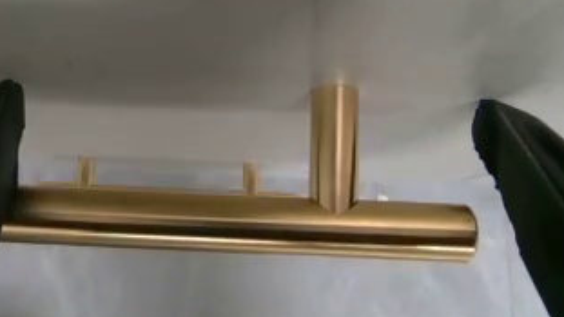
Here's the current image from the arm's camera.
Input: the depth at the point at (107, 259), in millimetres? Answer in a sentence.
Output: The point at (107, 259) lies at roughly 527 millimeters from the camera.
Input: Check whether the distance from the camera to the point at (289, 308) is below 400 millimeters. (yes/no)
Output: No.
Input: What is the distance between the camera and the point at (116, 270), in millimetres? Answer in a sentence.
Output: The range from the camera to the point at (116, 270) is 526 millimeters.
Input: How far does the camera sit from the point at (142, 299), in millimetres? Answer in a sentence.
Output: The camera sees the point at (142, 299) at a depth of 529 millimeters.
